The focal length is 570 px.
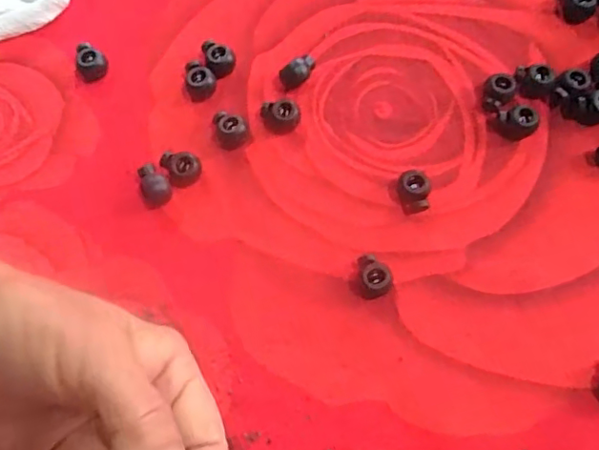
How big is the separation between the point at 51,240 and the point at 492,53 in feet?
0.783

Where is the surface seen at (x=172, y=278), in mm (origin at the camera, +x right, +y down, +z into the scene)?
(-59, 25, 261)

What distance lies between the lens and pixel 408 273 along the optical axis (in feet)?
0.856

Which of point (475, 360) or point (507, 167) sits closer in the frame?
point (475, 360)

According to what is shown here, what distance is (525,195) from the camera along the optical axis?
0.880ft

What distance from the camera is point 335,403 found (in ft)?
0.785

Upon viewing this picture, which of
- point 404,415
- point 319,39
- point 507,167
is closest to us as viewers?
point 404,415

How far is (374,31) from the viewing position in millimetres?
301

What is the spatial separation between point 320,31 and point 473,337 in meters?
0.174

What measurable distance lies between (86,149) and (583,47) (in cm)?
25.9

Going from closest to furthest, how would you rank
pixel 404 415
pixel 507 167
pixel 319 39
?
pixel 404 415, pixel 507 167, pixel 319 39

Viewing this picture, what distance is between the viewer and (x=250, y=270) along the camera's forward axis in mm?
262

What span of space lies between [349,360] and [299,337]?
0.024 m

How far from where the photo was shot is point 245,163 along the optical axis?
28.0 cm

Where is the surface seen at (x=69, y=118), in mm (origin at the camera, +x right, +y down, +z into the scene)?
(-118, -55, 292)

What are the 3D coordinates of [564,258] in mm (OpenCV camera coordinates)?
(119, 15, 255)

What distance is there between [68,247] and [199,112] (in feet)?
0.302

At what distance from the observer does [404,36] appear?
0.300 meters

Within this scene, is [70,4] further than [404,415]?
Yes

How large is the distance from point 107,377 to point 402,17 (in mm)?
231

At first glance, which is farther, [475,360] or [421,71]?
[421,71]

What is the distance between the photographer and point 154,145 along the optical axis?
28.6 cm

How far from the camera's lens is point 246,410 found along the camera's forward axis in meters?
0.243
